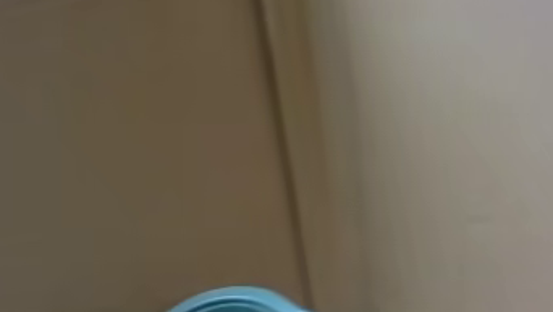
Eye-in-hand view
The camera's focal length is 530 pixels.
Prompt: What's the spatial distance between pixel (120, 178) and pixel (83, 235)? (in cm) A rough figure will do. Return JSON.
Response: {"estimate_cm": 7}

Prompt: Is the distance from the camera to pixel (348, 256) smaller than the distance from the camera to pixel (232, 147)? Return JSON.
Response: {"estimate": false}

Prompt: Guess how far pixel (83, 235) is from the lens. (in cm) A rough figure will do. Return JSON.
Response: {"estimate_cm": 54}

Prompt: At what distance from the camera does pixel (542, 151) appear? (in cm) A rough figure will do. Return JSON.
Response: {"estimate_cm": 52}

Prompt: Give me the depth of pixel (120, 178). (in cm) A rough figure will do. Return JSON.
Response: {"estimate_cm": 55}

